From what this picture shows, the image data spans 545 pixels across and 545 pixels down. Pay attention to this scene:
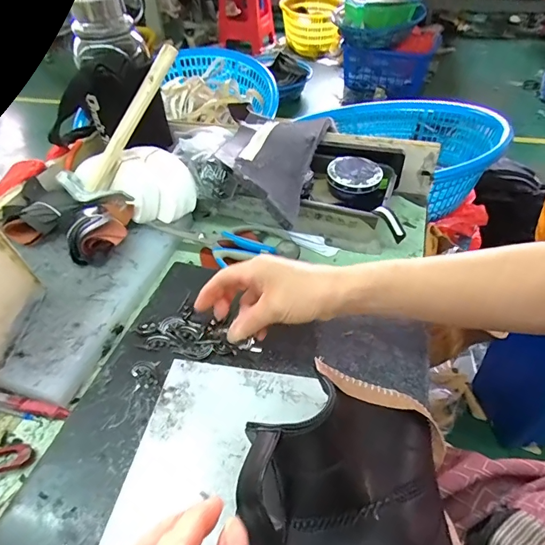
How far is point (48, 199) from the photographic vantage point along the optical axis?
1.892ft

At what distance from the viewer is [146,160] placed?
568 mm

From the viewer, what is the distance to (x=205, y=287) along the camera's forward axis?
0.371 metres

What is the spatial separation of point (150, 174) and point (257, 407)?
377mm

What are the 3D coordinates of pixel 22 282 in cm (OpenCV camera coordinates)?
(-26.8, 1.1, 43.5)

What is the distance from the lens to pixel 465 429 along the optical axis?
109.4cm

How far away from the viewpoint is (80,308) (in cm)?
45.1

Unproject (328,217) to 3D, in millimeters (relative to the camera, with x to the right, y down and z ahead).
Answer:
(74, -73, 536)

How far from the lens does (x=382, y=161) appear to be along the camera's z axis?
0.576 meters

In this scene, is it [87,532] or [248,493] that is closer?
[248,493]

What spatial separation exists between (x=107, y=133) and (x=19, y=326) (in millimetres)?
320

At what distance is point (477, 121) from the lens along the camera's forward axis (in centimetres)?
93.5

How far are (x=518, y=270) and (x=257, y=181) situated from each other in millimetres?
296

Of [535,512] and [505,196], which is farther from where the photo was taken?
[505,196]

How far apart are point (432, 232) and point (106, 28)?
52.6 cm

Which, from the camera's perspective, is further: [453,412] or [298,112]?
[298,112]

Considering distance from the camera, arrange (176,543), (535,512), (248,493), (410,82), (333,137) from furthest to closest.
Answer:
1. (410,82)
2. (333,137)
3. (535,512)
4. (248,493)
5. (176,543)

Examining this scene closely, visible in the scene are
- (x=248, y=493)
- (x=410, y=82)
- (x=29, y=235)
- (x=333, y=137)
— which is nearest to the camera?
(x=248, y=493)

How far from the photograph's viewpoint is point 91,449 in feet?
1.122

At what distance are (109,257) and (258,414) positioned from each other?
0.293 metres

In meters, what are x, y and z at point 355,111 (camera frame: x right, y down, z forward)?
(0.229, -0.442, 1.118)

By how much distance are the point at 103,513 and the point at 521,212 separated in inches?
48.31

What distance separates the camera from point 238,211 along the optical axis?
1.923 ft
